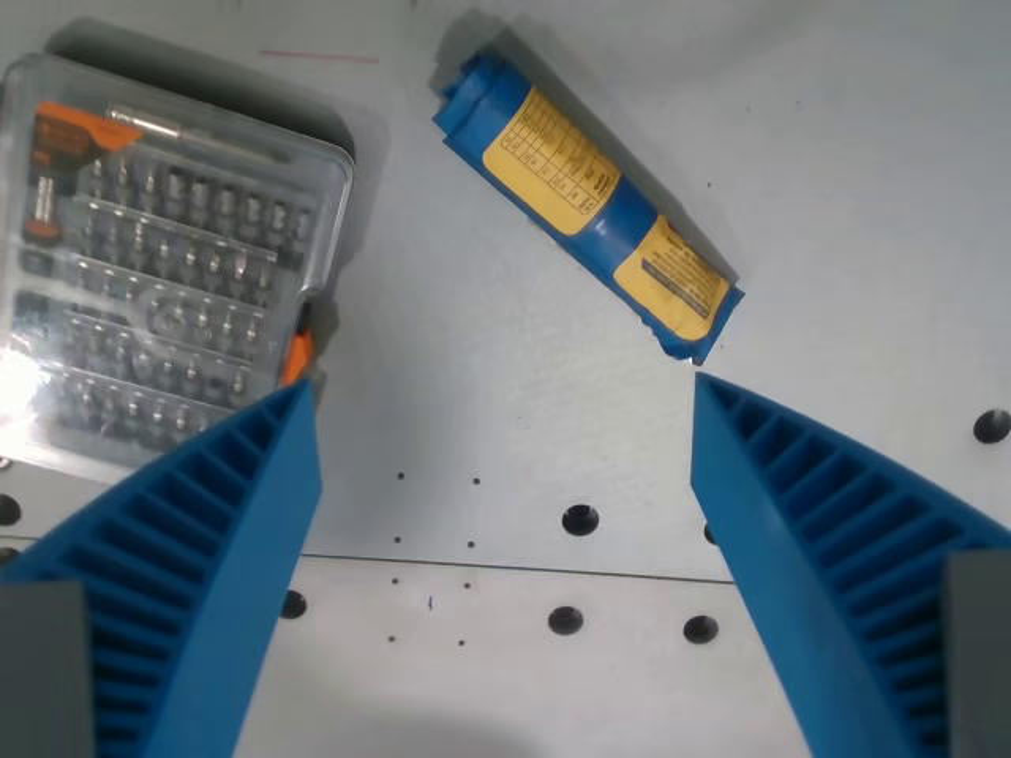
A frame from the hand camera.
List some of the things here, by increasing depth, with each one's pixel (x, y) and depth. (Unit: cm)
- blue battery pack: [492, 116], 35.9 cm
- clear plastic screwdriver set: [161, 253], 38.7 cm

